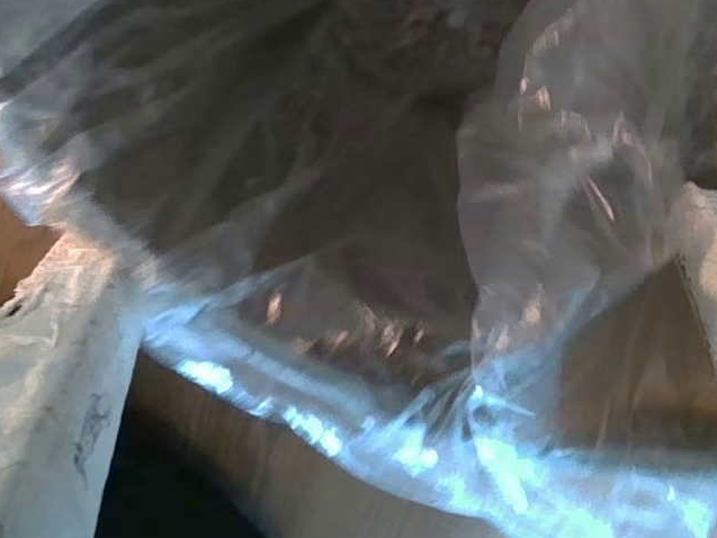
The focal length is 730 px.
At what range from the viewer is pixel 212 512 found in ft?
1.842

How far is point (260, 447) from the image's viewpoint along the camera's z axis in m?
0.599

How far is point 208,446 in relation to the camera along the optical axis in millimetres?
608

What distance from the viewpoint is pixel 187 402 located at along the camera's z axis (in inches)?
23.16
